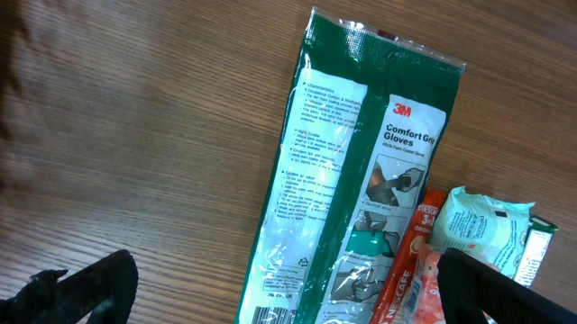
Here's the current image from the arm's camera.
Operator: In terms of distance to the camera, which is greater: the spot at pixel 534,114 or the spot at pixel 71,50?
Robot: the spot at pixel 534,114
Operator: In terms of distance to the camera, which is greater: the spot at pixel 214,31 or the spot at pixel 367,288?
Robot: the spot at pixel 367,288
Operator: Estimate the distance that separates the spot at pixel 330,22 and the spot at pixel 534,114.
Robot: roughly 8.2 in
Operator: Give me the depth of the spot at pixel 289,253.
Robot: roughly 9.5 in
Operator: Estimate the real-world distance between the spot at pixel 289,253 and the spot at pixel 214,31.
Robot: roughly 7.2 in
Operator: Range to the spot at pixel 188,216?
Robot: roughly 9.4 in
